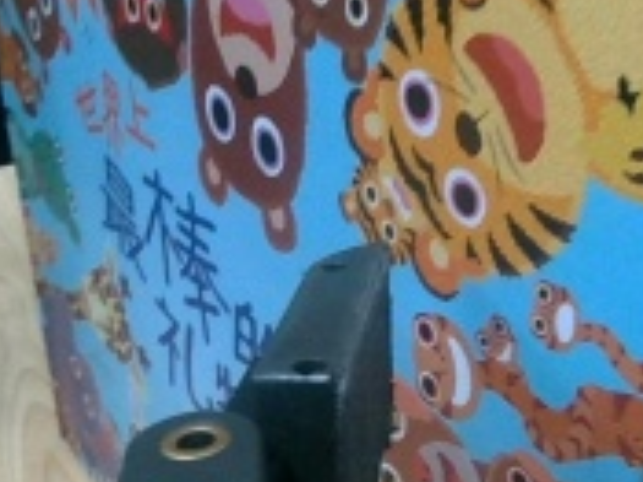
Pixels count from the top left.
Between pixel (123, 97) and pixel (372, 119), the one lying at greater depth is pixel (123, 97).
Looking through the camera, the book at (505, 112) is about 91 mm away.
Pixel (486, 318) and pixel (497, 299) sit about 5 mm from each other.
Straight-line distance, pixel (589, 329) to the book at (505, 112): 27 mm.
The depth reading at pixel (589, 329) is 89 mm.
